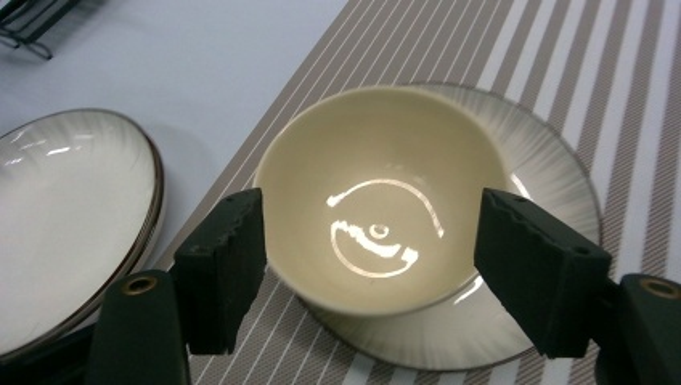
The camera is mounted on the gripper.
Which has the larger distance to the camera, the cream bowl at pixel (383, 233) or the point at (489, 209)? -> The cream bowl at pixel (383, 233).
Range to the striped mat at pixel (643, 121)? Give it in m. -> 0.24 m.
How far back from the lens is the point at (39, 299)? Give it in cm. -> 23 cm.
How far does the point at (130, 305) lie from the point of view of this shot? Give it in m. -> 0.06 m.
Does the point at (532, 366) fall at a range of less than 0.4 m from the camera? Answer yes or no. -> Yes.
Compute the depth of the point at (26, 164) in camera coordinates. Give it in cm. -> 28 cm.
